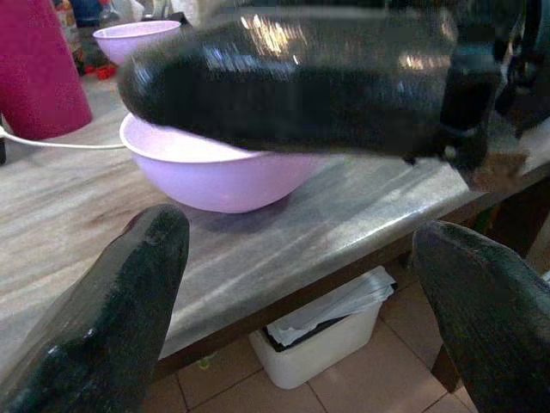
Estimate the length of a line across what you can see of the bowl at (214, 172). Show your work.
True size ~ 10.4 cm
Edge pixels: (131, 153), (292, 191)
Size in pixels = sqrt((292 - 131)**2 + (191 - 153)**2) = 165 px
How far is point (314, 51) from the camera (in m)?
0.063
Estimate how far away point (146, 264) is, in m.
0.071
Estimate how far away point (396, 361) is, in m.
0.873
